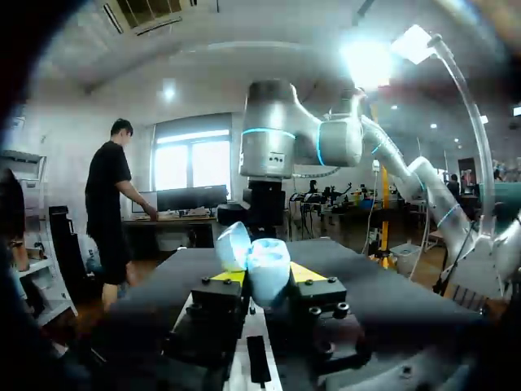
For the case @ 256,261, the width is 2.9 cm.
